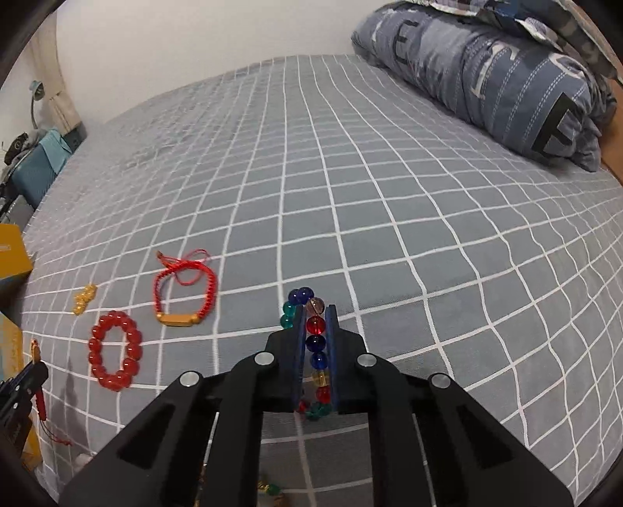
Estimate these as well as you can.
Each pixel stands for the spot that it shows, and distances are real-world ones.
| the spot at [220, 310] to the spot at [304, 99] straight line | 554 mm |
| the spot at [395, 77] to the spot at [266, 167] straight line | 643 mm |
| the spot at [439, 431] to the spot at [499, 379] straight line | 117 mm |
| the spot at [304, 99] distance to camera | 511 mm |
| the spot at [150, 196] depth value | 290 mm |
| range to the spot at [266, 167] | 292 mm |
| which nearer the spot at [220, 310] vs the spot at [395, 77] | The spot at [220, 310] |
